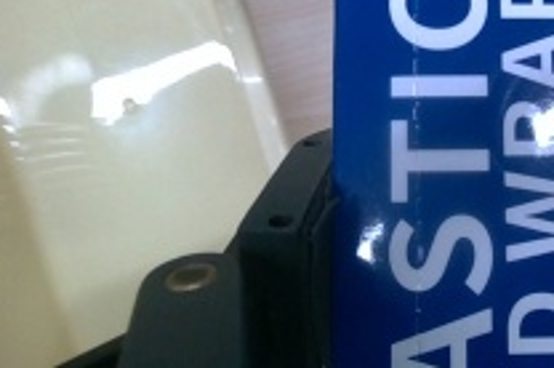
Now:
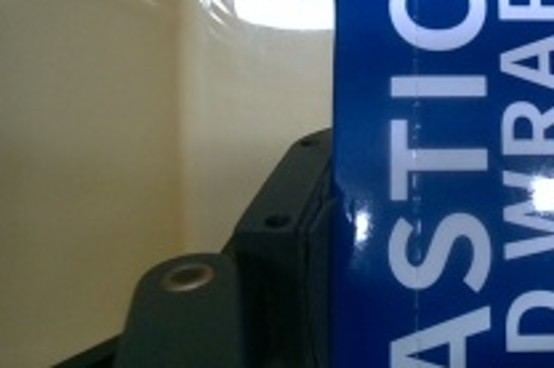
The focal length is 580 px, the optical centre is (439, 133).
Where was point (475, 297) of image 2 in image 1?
moved
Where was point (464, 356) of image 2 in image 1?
moved
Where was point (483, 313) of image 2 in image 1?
moved
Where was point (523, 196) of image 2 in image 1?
moved
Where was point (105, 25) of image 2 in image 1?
out of view
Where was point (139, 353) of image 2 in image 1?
on the gripper
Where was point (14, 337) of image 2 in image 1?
out of view
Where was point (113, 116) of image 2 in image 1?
out of view
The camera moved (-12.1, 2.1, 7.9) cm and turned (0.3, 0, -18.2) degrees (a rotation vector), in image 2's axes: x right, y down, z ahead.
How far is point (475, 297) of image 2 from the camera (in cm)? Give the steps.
Match in image 1: it moved, so can't triangulate
Depth ≈ 8.2 cm
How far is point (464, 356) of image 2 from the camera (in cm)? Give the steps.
Match in image 1: it moved, so can't triangulate
Depth ≈ 8.1 cm
